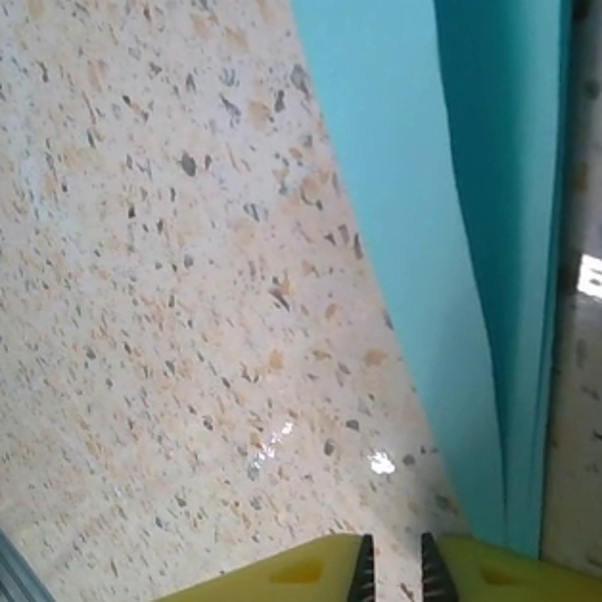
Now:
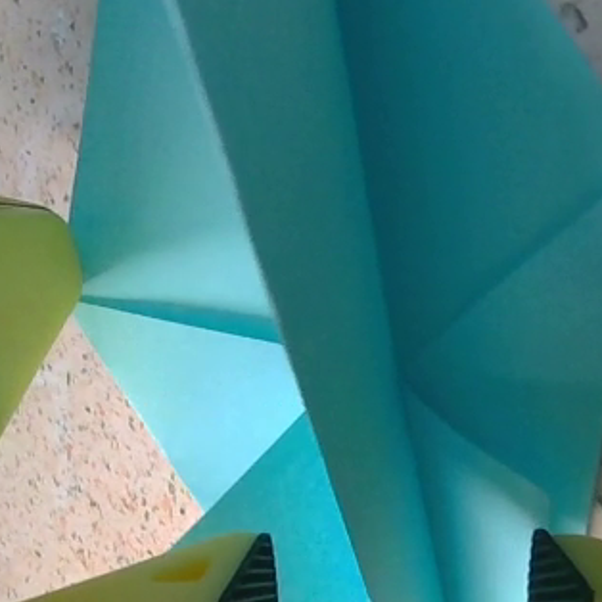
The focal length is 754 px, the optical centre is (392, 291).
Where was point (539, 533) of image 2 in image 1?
on the gripper
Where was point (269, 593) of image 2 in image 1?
on the gripper
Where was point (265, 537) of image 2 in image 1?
on the gripper
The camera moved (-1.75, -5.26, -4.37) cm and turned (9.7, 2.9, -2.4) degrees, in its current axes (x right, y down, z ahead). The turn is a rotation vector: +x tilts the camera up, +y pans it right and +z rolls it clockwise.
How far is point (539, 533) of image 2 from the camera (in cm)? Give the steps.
Same point in image 1: it moves with the camera, so can't triangulate
Depth ~ 8.9 cm
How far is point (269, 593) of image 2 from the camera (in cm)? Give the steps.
Same point in image 1: it moves with the camera, so can't triangulate
Depth ~ 9.0 cm
